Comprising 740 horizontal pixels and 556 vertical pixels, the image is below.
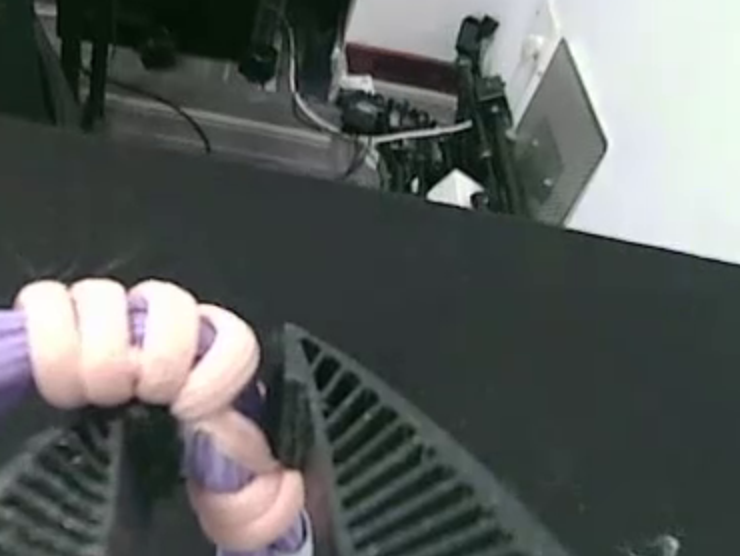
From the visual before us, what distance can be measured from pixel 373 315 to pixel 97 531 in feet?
0.943

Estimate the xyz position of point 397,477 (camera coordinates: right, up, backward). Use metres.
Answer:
(0.003, -0.022, -0.101)

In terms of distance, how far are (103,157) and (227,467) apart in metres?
0.315

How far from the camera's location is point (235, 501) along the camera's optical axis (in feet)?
0.385

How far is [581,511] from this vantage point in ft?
1.108

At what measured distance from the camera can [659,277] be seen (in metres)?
0.428

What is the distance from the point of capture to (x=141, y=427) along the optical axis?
0.109 m

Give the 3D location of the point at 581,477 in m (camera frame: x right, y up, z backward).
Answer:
(0.079, -0.074, -0.347)

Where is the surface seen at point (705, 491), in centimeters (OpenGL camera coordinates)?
(12.6, -8.0, -35.4)

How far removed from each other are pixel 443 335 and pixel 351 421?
10.71 inches

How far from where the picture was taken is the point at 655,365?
39.1 centimetres

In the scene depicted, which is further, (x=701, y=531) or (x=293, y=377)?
(x=701, y=531)

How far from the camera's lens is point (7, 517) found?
9.1 cm

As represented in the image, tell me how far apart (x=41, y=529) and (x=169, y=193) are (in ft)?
1.045

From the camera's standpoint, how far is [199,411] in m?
0.111

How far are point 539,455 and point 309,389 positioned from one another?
0.254 m

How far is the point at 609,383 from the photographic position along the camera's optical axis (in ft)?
1.245

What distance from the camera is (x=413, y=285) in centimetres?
39.3

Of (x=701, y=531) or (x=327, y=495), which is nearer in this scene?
(x=327, y=495)

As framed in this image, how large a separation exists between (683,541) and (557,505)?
0.047 m

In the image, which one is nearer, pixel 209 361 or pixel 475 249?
pixel 209 361
